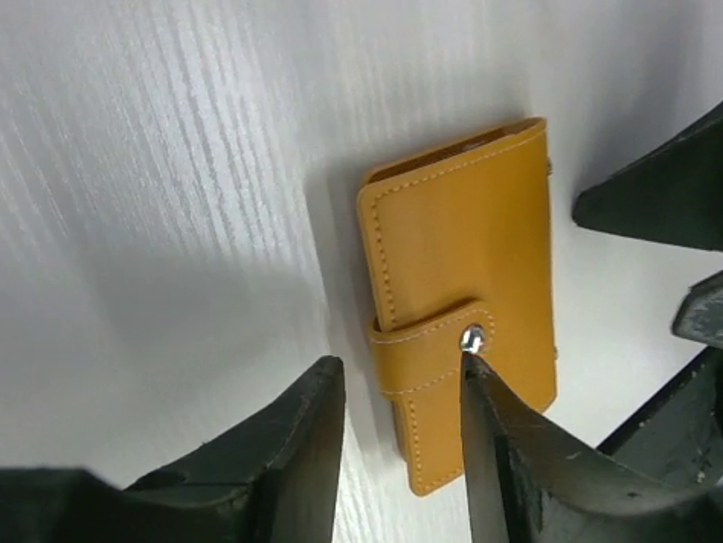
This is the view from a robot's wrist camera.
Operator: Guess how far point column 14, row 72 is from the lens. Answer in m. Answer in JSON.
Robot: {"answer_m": 0.115}
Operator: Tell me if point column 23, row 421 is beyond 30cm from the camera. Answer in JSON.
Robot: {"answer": false}
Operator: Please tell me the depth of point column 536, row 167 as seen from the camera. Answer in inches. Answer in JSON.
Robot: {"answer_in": 7.3}
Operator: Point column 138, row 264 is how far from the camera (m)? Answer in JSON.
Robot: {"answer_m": 0.136}
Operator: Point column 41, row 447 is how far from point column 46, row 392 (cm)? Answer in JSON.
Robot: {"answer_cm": 1.3}
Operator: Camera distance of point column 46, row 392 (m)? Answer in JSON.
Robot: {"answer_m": 0.131}
